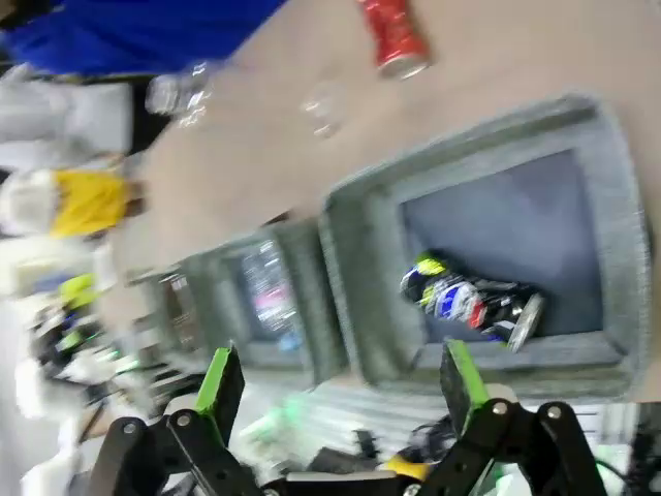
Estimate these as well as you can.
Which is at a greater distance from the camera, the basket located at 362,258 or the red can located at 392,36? The basket.
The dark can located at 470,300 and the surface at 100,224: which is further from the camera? The surface at 100,224.
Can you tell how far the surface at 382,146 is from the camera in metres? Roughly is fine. 0.42 m.
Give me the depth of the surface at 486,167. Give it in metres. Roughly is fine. 0.33 m.
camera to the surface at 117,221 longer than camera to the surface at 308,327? Yes.
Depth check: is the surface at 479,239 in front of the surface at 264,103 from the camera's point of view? Yes.
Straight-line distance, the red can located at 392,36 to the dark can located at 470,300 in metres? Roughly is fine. 0.27 m.
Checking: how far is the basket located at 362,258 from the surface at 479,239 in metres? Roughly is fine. 0.13 m.
